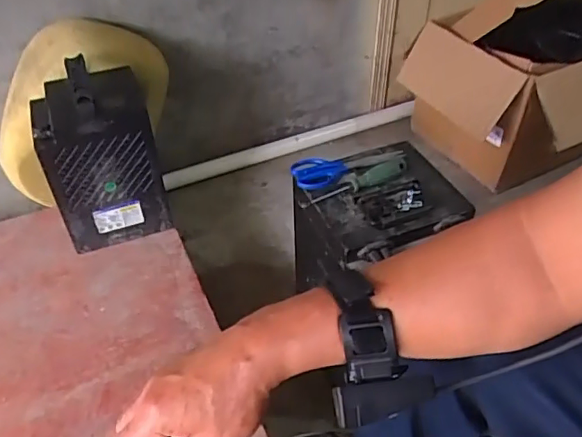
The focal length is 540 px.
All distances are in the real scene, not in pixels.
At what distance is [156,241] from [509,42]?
0.806 m

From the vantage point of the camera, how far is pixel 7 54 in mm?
946

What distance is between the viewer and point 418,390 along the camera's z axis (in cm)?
39.0

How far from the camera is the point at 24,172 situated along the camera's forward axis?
100.5cm

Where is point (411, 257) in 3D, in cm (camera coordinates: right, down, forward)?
(8.6, 2.7, 38.8)

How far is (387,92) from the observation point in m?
1.404

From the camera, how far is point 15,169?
100.8 cm

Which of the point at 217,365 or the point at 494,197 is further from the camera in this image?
the point at 494,197

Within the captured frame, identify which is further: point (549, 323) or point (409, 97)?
point (409, 97)

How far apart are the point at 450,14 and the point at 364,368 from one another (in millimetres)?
1129

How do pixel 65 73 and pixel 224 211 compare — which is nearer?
pixel 65 73

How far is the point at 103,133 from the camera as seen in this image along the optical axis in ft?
2.691

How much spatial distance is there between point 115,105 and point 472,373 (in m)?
0.678

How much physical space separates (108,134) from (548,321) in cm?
67.1

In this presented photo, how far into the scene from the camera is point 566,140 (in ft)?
3.500

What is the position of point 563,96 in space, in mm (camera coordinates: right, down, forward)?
(524, -235, 1042)

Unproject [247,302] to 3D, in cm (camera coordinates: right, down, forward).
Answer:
(-8.1, 15.5, 101.1)

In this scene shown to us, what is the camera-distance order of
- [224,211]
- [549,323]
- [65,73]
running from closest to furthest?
[549,323] → [65,73] → [224,211]

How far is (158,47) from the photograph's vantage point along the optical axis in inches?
41.84

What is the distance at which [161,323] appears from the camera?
86.3 centimetres

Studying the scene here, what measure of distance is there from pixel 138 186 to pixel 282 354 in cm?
62.4

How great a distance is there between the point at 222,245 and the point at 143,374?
371mm

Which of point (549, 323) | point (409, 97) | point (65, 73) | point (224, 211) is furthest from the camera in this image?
point (409, 97)
